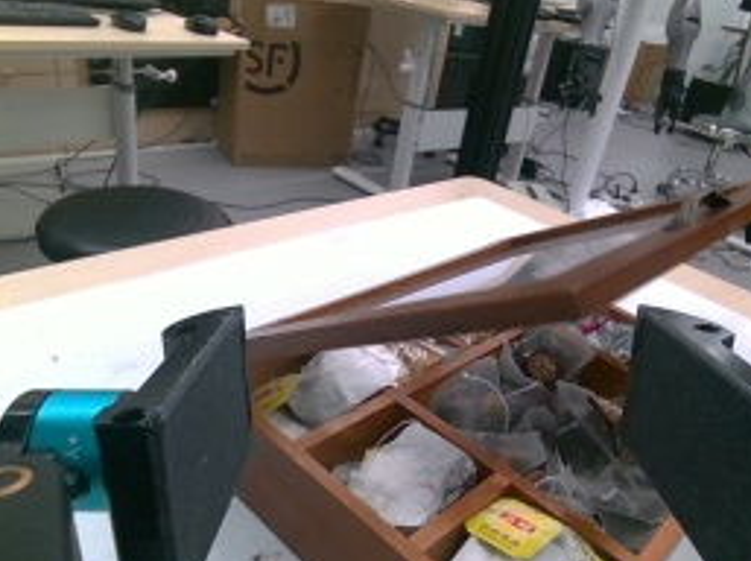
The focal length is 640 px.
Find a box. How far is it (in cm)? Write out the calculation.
Pixel: (284, 118)
Edge pixels: (223, 74), (357, 92)
Apparent span = √((357 − 223)² + (92 − 74)²) = 135 px
Real span ≈ 56.4 cm
Distance = focal length × real span / apparent span = 640 × 56.4 / 135 = 267.4 cm
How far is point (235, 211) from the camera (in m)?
2.310
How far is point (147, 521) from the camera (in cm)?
7.6
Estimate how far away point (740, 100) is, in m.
3.889
